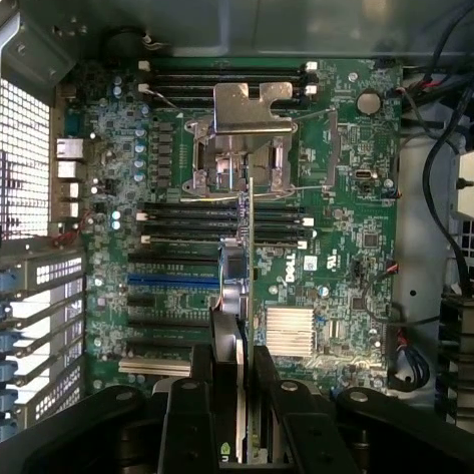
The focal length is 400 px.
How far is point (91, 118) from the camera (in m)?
0.369
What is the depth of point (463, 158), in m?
0.264
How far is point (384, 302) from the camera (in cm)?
35.3
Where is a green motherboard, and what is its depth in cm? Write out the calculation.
Location: (153, 233)
Edges: (93, 225), (394, 223)
Apparent span = sqrt((394 - 93)^2 + (225 - 223)^2) = 301 px
Physical span ≈ 27.6 cm
Distance = focal length * physical span / apparent span = 400 * 27.6 / 301 = 36.7 cm
